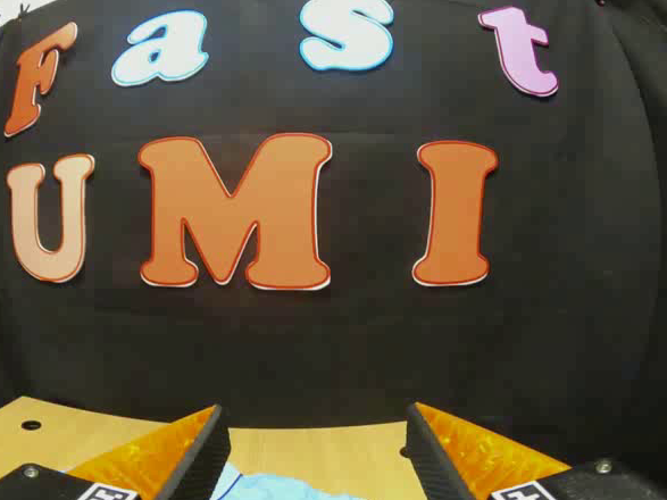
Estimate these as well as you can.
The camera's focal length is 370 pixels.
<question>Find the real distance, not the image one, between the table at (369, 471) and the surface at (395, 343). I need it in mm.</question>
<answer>They're about 282mm apart.</answer>
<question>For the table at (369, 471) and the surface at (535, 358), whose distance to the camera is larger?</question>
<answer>The surface at (535, 358) is the farther one.</answer>
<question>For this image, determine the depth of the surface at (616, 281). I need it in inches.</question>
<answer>The depth is 23.3in.</answer>
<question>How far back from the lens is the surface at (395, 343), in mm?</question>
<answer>It's about 678mm away.</answer>
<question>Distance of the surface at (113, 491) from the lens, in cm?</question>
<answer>Depth: 5.8cm.</answer>
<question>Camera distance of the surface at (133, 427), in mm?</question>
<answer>Approximately 605mm.</answer>
